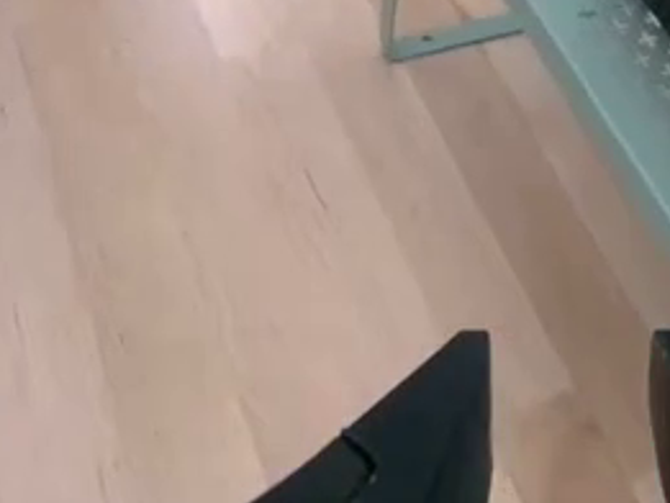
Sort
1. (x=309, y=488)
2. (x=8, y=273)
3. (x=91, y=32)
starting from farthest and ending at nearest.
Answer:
(x=91, y=32), (x=8, y=273), (x=309, y=488)

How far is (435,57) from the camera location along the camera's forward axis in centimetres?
47.2

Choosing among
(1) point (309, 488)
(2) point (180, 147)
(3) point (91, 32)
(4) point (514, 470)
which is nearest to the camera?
(1) point (309, 488)

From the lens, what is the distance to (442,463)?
2.72 inches

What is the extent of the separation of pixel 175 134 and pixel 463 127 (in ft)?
0.483

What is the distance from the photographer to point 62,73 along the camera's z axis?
459mm

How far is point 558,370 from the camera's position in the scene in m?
0.376

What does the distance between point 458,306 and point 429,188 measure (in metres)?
0.068

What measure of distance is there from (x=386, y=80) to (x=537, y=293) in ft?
0.490

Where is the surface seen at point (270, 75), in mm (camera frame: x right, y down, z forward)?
(-33, -95, 462)

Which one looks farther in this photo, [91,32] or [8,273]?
[91,32]

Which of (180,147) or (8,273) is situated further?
(180,147)

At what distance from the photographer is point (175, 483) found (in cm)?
35.3

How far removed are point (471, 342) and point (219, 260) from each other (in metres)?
0.312

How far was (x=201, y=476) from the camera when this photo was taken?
1.165 ft

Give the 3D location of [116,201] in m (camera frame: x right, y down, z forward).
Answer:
(-0.100, -0.024, 0.419)

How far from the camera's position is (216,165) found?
1.413ft

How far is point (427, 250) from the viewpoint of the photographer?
40.8cm

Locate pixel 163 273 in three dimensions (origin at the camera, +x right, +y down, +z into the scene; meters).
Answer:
(-0.075, 0.009, 0.401)

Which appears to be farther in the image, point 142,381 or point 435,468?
point 142,381

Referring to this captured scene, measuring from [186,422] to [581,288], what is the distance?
0.624 ft

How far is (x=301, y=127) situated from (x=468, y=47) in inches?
4.41

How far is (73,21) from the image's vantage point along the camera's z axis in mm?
476
